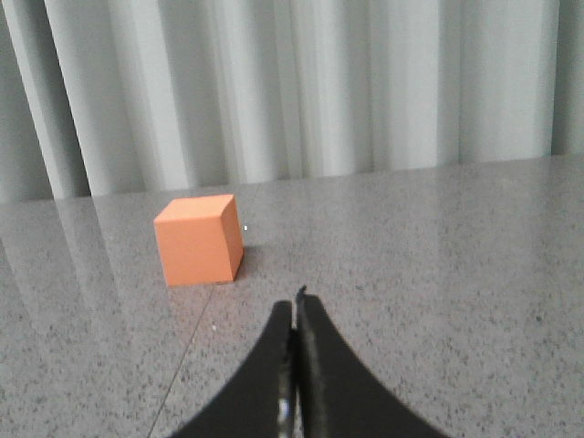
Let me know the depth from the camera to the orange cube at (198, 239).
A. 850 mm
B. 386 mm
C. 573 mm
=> B.
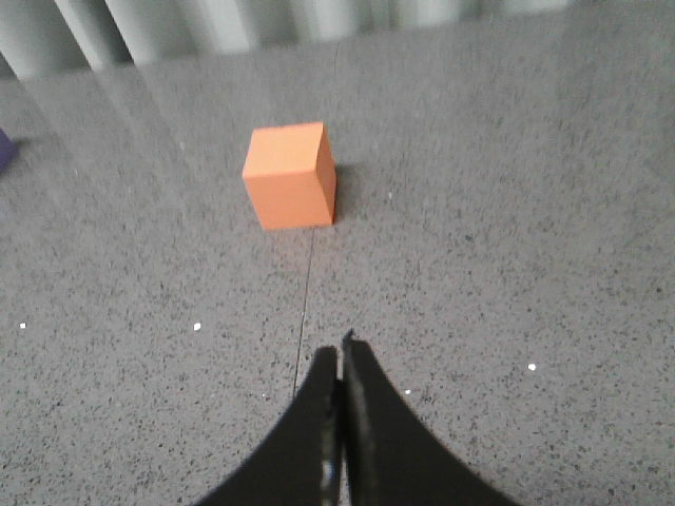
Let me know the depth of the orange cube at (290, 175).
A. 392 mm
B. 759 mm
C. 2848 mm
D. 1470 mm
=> A.
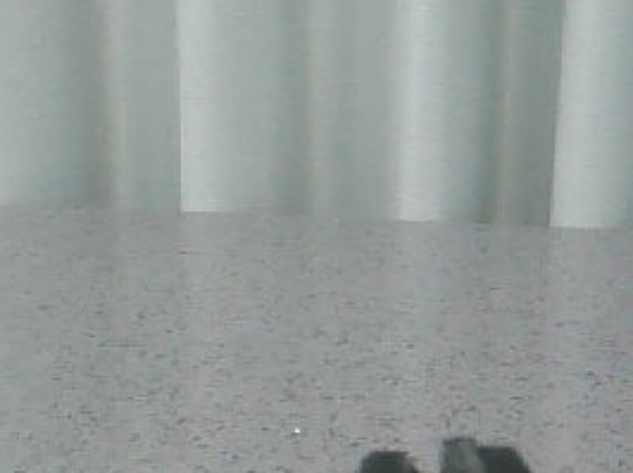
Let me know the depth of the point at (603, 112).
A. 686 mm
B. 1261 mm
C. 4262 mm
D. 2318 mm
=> A.
